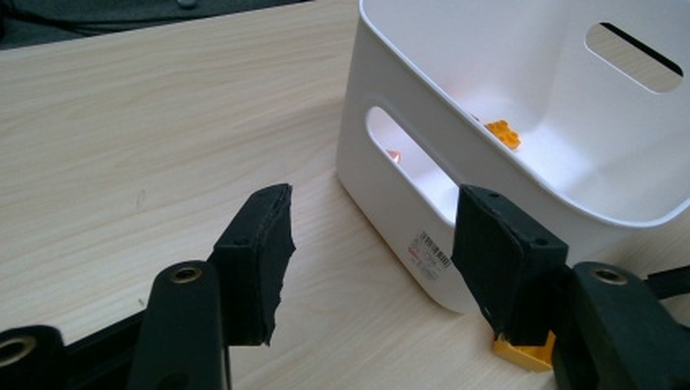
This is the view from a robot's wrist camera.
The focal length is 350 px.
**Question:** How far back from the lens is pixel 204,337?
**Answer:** about 5.3 centimetres

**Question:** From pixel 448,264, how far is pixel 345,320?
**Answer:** about 8.1 centimetres

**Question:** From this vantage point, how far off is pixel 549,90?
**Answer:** about 36.0 centimetres

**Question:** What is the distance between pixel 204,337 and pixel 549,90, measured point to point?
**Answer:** about 40.6 centimetres

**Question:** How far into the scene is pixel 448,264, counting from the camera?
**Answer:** about 20.7 centimetres

